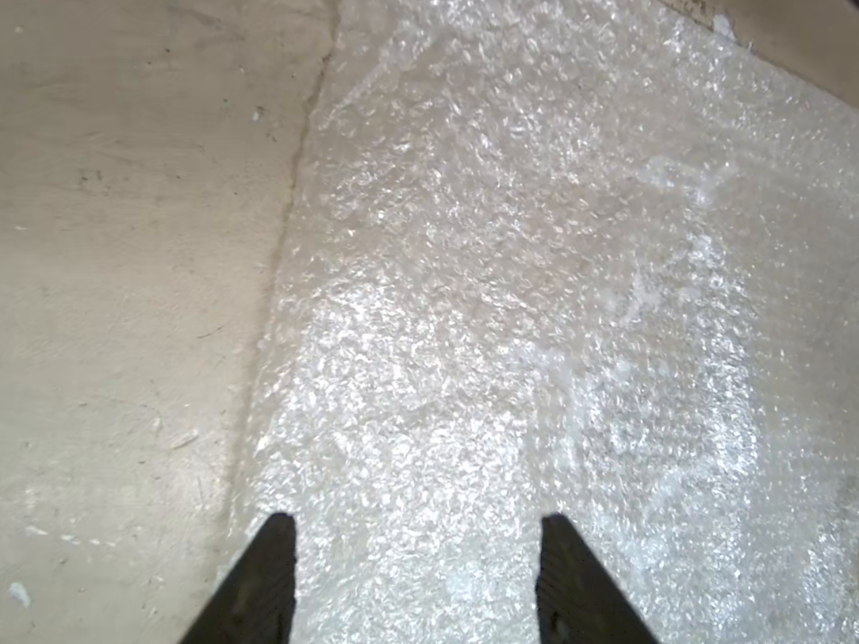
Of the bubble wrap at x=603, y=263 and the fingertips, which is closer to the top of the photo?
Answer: The bubble wrap at x=603, y=263.
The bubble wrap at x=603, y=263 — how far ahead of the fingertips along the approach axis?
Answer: 158 millimeters forward.
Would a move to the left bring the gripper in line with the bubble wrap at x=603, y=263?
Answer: No
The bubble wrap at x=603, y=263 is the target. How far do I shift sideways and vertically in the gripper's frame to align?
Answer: 87 millimeters right, 32 millimeters down.
